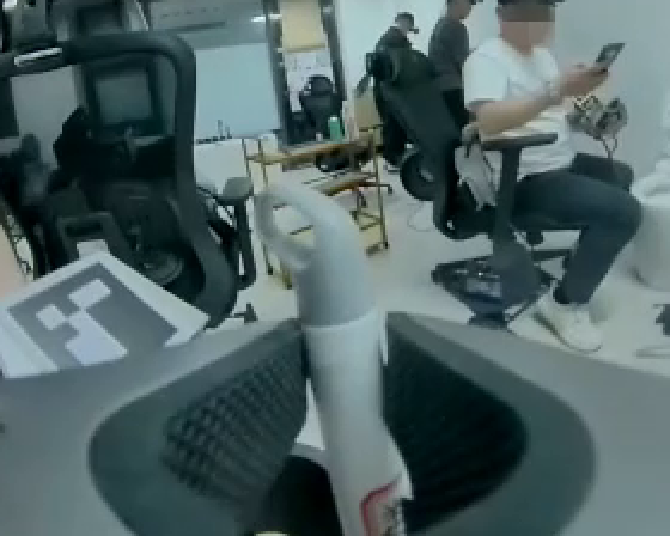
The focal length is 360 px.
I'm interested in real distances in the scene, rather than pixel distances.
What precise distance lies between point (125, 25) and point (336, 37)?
4.08 meters

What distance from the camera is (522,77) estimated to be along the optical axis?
980mm

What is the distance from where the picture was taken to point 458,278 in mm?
1087

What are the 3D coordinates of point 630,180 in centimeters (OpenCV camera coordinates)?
(120.3, -26.2, 120.0)

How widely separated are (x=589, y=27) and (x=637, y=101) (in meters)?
0.56

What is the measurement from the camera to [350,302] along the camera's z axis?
10.3cm

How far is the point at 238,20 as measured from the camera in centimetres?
357.8

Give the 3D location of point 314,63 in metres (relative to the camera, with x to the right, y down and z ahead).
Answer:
(-0.273, -2.489, 3.942)

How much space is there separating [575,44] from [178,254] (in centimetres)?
253.0

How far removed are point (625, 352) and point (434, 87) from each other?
125.8 cm

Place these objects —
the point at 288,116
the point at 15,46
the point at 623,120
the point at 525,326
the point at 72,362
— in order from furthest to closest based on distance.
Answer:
the point at 288,116, the point at 525,326, the point at 623,120, the point at 15,46, the point at 72,362

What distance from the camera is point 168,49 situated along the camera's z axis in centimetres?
51.0

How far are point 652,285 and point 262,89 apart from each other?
4300 millimetres

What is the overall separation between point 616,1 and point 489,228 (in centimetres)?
166.2

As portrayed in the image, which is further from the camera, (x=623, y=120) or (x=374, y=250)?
(x=374, y=250)

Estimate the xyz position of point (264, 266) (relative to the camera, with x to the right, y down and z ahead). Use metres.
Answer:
(-0.402, 0.001, 2.109)

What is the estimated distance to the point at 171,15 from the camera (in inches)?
134.00

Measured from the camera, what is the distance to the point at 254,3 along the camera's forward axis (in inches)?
137.82

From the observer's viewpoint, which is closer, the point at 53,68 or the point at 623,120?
the point at 53,68

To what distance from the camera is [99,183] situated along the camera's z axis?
655 millimetres

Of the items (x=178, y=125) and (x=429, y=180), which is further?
(x=429, y=180)

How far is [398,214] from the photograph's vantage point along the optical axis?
2631 millimetres

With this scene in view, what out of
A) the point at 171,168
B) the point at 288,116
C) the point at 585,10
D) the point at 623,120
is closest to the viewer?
the point at 171,168
